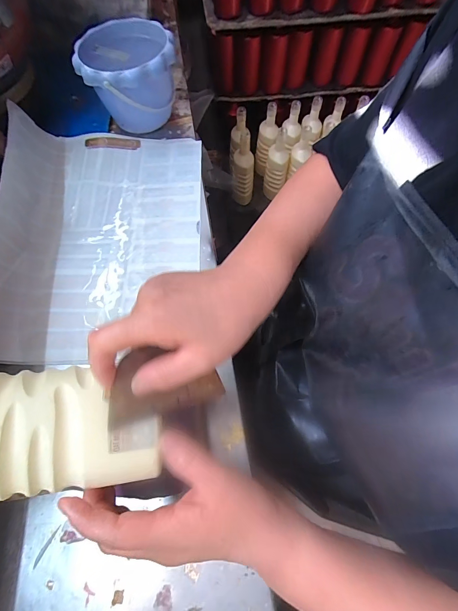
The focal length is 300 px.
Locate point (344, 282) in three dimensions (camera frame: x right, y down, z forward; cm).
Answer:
(8.6, -1.7, 22.2)

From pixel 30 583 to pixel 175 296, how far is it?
33.0 cm

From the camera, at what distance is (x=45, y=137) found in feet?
1.642

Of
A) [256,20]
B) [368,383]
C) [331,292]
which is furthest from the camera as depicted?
[256,20]

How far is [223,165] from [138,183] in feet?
2.489

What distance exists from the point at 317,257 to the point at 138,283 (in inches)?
10.23

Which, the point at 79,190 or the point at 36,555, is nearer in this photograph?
the point at 36,555

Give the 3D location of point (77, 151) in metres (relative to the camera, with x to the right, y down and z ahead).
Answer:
(-0.258, -0.263, 0.512)

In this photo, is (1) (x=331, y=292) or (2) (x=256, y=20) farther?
(2) (x=256, y=20)

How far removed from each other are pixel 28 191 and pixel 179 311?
0.414 metres

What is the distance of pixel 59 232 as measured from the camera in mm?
462

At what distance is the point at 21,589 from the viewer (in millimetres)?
290

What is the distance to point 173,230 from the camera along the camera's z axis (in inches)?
17.81

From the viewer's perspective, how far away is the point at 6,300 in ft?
1.280

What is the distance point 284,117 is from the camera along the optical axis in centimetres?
113.6

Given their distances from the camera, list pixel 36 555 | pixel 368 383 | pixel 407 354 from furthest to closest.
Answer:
pixel 36 555 > pixel 368 383 > pixel 407 354

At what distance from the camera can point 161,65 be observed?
44.8cm

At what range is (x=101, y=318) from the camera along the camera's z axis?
0.397m

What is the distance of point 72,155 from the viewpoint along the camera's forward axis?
0.512 m

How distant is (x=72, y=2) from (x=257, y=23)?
0.580 m

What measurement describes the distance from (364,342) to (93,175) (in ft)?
1.617

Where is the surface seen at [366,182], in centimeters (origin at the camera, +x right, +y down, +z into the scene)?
(9.6, -8.6, 21.0)
